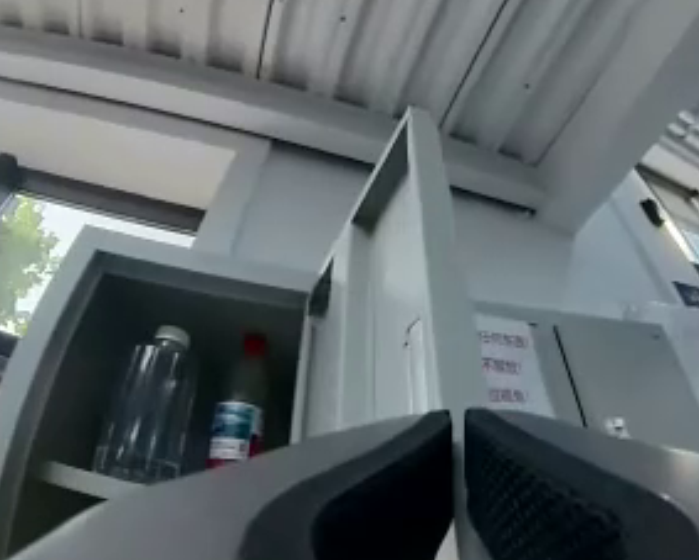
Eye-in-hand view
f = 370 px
So how far away from us is the spot at pixel (277, 20) in this picture, in millimeters? Roughly is fine. Tell me briefly. 1098 millimetres from the camera.
Tell me how far it is between the spot at pixel (114, 208) and the spot at pixel (277, 20). In millimeters, please. Roughly is fine. Tell me briefly. My estimate is 881 millimetres.
Estimate how far from the lens the spot at pixel (114, 208) is. In millimeters, please. Roughly is fine. Tell me briefly. About 1325 millimetres from the camera.
Which is farther out, the spot at pixel (240, 124) or the spot at pixel (670, 319)? Tell me briefly. My answer is the spot at pixel (240, 124).
Which is more close to camera, the spot at pixel (636, 366) or the spot at pixel (354, 154)? Tell me briefly. The closer one is the spot at pixel (636, 366).
Measure the straight-line distance from the spot at pixel (174, 280) to the spot at pixel (636, 366). In millimeters, please. Roughly is fine. Tell me briefly. Looks like 634 millimetres.
How distant is the spot at pixel (354, 154) from the spot at pixel (240, 124), in millimeters? Roughly is fine. Tell me briefly. It comes to 401 millimetres.
